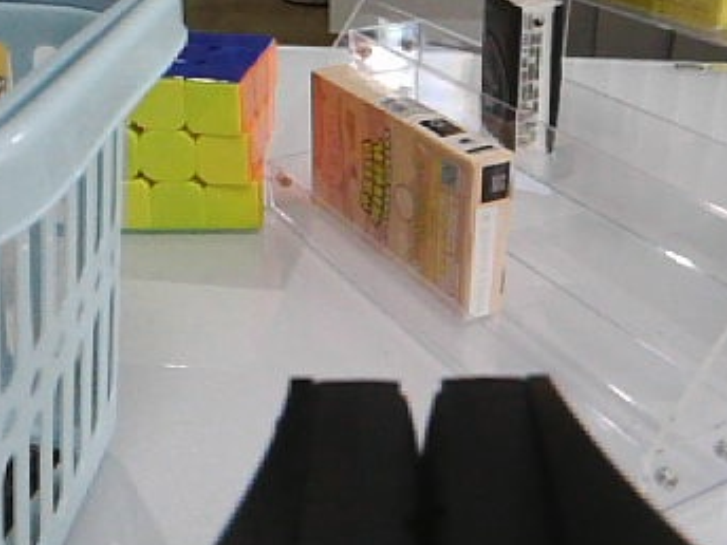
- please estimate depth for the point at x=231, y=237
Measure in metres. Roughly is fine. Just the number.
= 0.58
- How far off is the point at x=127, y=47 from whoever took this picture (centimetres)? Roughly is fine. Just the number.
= 28
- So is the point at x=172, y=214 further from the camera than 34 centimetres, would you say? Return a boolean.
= True
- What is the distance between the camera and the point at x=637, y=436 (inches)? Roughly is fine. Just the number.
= 17
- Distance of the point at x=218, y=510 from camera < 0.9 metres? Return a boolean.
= True
